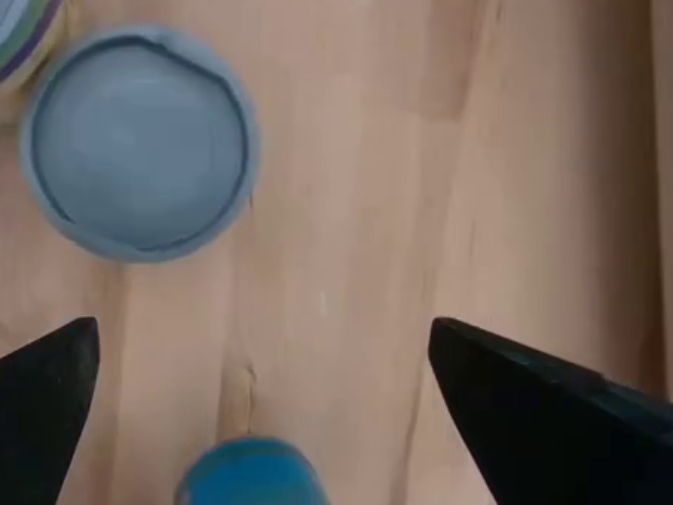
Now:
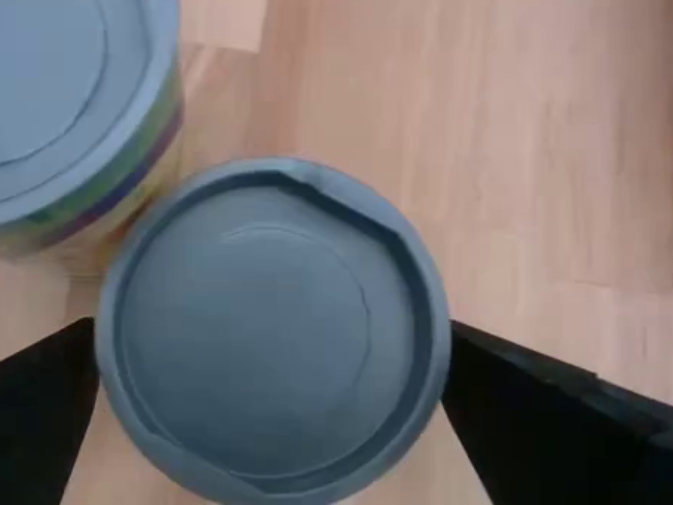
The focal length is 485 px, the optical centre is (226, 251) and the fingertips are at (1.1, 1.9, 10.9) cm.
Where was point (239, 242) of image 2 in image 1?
[118, 92]
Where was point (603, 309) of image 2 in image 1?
[413, 133]
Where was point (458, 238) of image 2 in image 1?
[306, 79]
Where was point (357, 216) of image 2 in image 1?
[195, 66]
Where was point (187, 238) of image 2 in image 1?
[79, 87]
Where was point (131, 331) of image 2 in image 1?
[45, 159]
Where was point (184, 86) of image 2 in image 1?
out of view
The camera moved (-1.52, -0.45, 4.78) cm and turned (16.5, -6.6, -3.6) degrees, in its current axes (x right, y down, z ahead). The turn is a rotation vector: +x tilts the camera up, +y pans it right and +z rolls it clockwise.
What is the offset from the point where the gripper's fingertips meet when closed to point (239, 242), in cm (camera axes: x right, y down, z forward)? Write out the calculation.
In image 1: (118, 92)
Lens distortion: small
Corrected for the turn = (118, 92) rotated by (-16.5, 6.6, 3.6) degrees = (185, 234)
Disparity in x = 185 - 239 = -54 px
Pixels from centre = 185 - 226 = -41 px
Depth = (focal length * move right - pixels from centre * move ahead) / disparity = (485 * (-1.52) - (-41) * 4.78) / (-54) = (-737.2 - (-195.98)) / (-54) = -541.22 / (-54) = 10.0 cm
Right of the camera = (x - centre x) * depth / focal length = (239 - 226) * 10.0 / 485 = 0.3 cm
Down from the camera = (y - centre y) * depth / focal length = (242 - 251) * 10.0 / 485 = -0.2 cm
From the fingertips = (right, down, depth) - fingertips = (0.3, -0.2, 10.0) - (1.1, 1.9, 10.9) = (-0.8, -2.1, -0.9) cm
Is that point where the fingertips would close? no
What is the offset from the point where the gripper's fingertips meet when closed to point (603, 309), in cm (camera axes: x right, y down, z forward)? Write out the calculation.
In image 1: (413, 133)
Lens distortion: small
Corrected for the turn = (413, 133) rotated by (-16.5, 6.6, 3.6) degrees = (478, 287)
Disparity in x = 478 - 603 = -125 px
Pixels from centre = 478 - 226 = 252 px
Depth = (focal length * move right - pixels from centre * move ahead) / disparity = (485 * (-1.52) - 252 * 4.78) / (-125) = (-737.2 - 1204.56) / (-125) = -1941.76 / (-125) = 15.5 cm
Right of the camera: about 12.3 cm
Down from the camera: about 1.9 cm
From the fingertips = (right, down, depth) - fingertips = (12.3, 1.9, 15.5) - (1.1, 1.9, 10.9) = (11.2, 0.0, 4.6) cm
Is that point where the fingertips would close? no
